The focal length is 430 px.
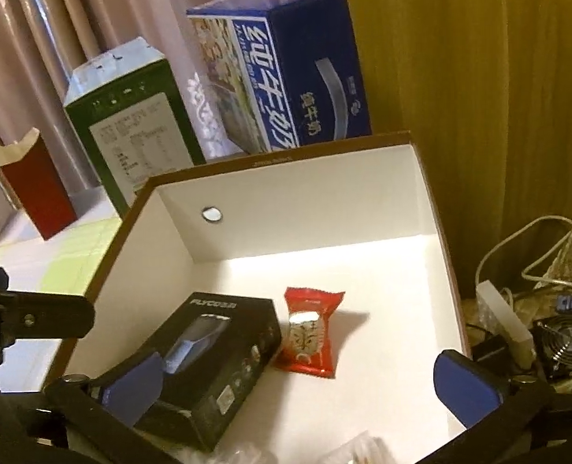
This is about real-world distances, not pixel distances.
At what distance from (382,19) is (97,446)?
0.568 m

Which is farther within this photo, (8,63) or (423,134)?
(8,63)

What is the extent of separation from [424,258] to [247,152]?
0.332 metres

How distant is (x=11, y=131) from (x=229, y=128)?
1.273 m

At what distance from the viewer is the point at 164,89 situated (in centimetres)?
44.0

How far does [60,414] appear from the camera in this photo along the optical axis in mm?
72

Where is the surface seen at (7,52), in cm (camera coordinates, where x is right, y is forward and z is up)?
(-100.6, 123.4, 65.8)

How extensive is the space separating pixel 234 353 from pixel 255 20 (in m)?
0.298

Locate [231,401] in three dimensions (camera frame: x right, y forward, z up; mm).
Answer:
(-37, 276, -114)

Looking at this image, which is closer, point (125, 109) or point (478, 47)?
point (125, 109)

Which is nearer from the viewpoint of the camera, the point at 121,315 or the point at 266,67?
the point at 121,315

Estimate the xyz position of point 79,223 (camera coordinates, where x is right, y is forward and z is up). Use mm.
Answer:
(-316, 610, 15)

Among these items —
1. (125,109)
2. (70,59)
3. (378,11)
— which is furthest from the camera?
(70,59)

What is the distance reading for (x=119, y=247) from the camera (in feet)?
1.079

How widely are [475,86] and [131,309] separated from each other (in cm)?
53.7

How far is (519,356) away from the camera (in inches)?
21.24

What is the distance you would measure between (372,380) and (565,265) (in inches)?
21.64

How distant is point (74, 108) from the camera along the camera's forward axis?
0.409 meters

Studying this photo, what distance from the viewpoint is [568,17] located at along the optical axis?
483mm

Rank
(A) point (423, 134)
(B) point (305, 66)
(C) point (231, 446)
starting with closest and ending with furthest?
(C) point (231, 446)
(B) point (305, 66)
(A) point (423, 134)

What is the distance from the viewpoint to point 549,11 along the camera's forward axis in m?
0.481

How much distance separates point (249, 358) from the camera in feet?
0.984

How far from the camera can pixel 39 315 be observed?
0.457 feet
